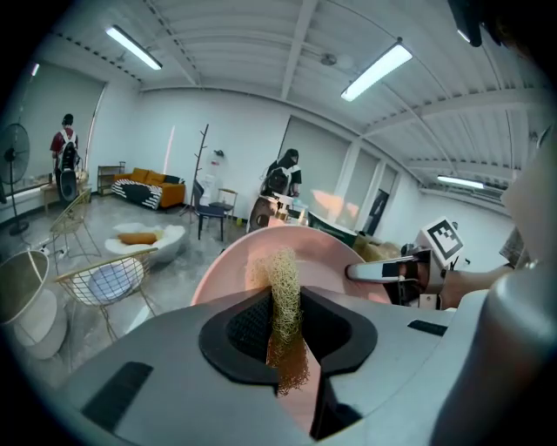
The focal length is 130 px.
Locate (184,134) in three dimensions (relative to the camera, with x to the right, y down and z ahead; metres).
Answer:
(-2.098, -1.879, 2.111)

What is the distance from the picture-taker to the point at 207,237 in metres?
1.846

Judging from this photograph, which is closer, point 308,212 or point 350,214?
point 308,212

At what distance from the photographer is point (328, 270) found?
200 mm

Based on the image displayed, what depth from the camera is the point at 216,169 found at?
2384 millimetres

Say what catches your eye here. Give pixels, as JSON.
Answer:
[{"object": "scrubber", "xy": [283, 287]}]

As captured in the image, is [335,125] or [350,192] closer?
[335,125]

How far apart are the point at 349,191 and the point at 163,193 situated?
4.052 metres

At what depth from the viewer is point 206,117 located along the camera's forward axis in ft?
6.855

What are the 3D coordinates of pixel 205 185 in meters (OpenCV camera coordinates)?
(-1.487, -0.721, 2.267)

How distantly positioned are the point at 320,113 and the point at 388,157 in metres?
2.267

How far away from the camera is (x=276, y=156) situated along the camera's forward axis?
103.47 inches

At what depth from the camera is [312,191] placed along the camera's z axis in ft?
10.008

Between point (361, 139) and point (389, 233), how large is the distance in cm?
296.9

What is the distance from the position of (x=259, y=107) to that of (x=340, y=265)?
3250 mm

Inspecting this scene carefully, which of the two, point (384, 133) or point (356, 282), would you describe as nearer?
point (356, 282)

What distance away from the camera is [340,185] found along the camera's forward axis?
9.848ft

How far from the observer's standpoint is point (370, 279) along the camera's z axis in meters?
0.160
